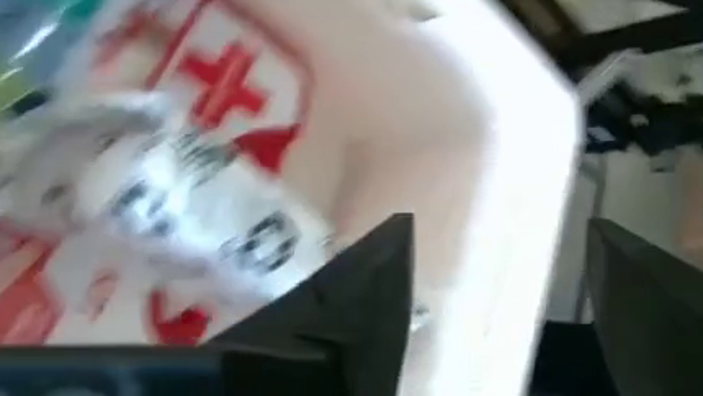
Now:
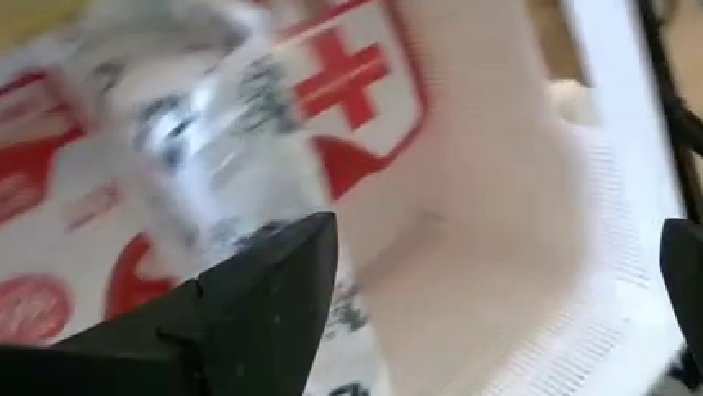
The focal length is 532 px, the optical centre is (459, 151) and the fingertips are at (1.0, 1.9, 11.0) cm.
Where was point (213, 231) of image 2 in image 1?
[220, 254]
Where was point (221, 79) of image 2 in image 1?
[164, 156]
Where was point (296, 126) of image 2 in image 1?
[232, 154]
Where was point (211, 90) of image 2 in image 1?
[162, 168]
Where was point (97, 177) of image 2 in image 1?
[89, 272]
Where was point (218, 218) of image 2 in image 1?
[219, 244]
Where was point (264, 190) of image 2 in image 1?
[238, 210]
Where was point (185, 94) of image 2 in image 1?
[142, 179]
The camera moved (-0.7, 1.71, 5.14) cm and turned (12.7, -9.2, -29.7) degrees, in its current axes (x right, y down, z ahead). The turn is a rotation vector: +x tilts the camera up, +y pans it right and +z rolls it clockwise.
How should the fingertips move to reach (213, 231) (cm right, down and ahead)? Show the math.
Same point in image 1: (220, 254)
Lens distortion: small
Without the rotation = (220, 254) rotated by (-12.7, 9.2, 29.7) degrees = (258, 256)
Parallax in x = 258 - 213 = 45 px
Pixels from centre = 258 - 459 = -201 px
Depth = (focal length · move right - pixels from centre · move ahead) / parallax = (532 · (-0.7) - (-201) · 5.14) / 45 = (-372.4 - (-1033.14)) / 45 = 660.74 / 45 = 14.7 cm
Right of the camera = (x - centre x) · depth / focal length = (213 - 459) · 14.7 / 532 = -6.8 cm
Down from the camera = (y - centre y) · depth / focal length = (231 - 151) · 14.7 / 532 = 2.2 cm
Offset = (right, down, depth) - fingertips = (-6.8, 2.2, 14.7) - (1.0, 1.9, 11.0) = (-7.8, 0.3, 3.7) cm
Would closing now pinch that exact spot? no
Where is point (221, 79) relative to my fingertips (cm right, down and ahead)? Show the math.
Same point in image 1: (164, 156)
Lens distortion: small
Without the rotation = (164, 156) rotated by (-12.7, 9.2, 29.7) degrees = (269, 149)
Parallax in y = 149 - 79 = 70 px
Pixels from centre = 149 - 151 = -2 px
Depth = (focal length · move down - pixels from centre · move ahead) / parallax = (532 · 1.71 - (-2) · 5.14) / 70 = (909.72 - (-10.28)) / 70 = 920 / 70 = 13.1 cm
Right of the camera = (x - centre x) · depth / focal length = (221 - 459) · 13.1 / 532 = -5.9 cm
Down from the camera = (y - centre y) · depth / focal length = (79 - 151) · 13.1 / 532 = -1.8 cm
Offset = (right, down, depth) - fingertips = (-5.9, -1.8, 13.1) - (1.0, 1.9, 11.0) = (-6.9, -3.7, 2.1) cm
Would closing now pinch that exact spot? no
